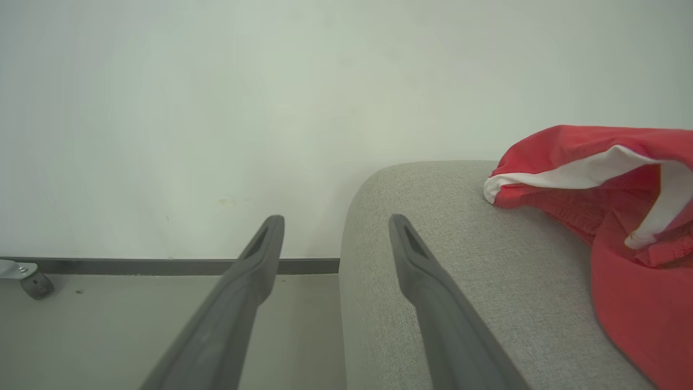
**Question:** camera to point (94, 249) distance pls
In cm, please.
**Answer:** ~57.7 centimeters.

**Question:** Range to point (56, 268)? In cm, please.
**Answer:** ~59.0 centimeters.

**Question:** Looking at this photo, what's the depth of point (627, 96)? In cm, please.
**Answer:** ~43.6 centimeters.

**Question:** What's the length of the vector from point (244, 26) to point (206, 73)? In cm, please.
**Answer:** ~9.1 centimeters.

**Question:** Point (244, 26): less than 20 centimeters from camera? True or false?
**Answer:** False.

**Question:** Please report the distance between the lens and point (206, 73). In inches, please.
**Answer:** ~15.6 inches.

